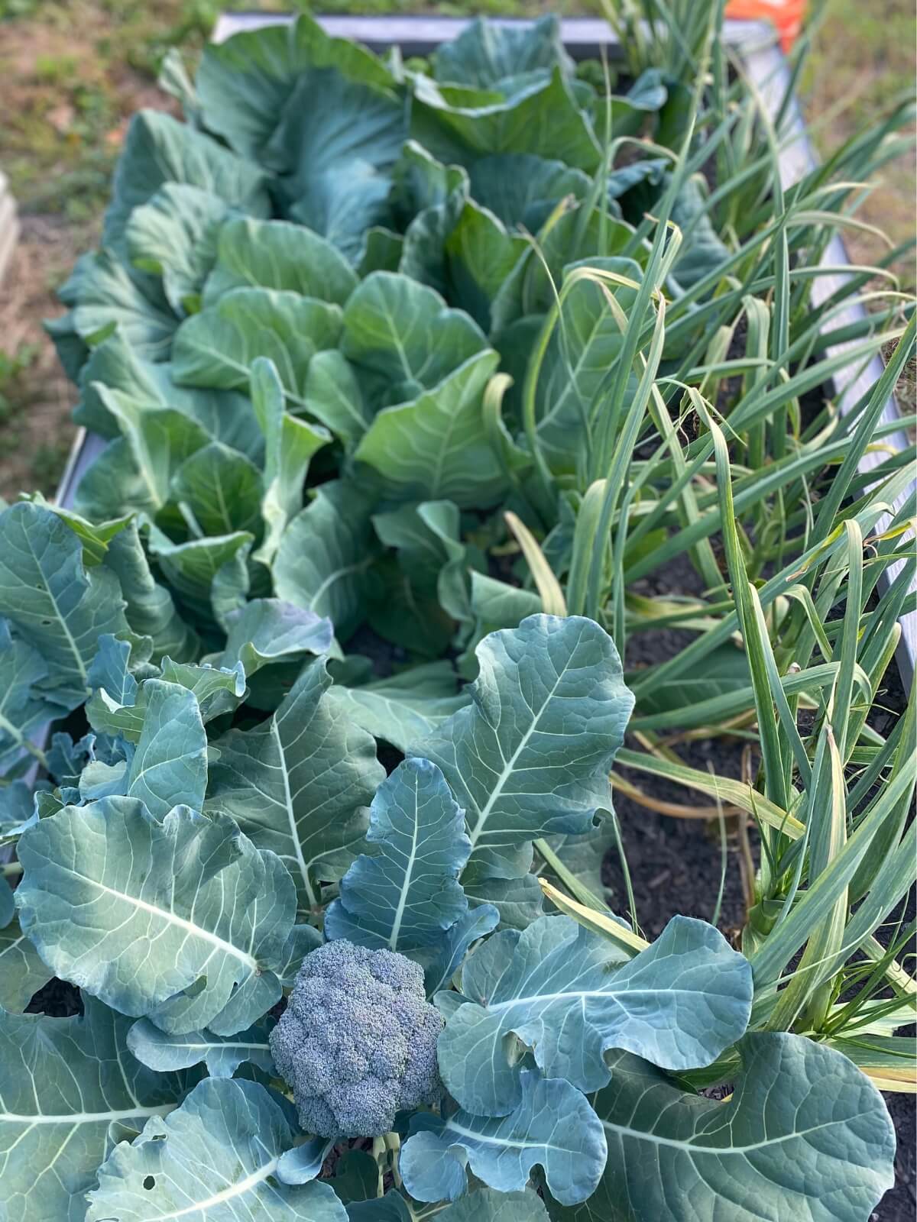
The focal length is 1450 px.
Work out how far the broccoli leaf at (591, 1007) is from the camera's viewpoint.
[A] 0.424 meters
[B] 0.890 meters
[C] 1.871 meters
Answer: B
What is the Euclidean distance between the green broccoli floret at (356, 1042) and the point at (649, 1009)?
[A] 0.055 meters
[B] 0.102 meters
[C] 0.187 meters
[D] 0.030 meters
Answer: C
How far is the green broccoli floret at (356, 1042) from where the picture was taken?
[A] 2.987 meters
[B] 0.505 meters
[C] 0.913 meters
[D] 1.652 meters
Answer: C
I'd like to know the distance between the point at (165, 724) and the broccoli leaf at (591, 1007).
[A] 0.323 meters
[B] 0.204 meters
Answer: A
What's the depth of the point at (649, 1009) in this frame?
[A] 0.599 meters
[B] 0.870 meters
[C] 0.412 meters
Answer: B
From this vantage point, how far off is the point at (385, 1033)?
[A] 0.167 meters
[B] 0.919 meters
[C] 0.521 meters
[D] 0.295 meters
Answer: B
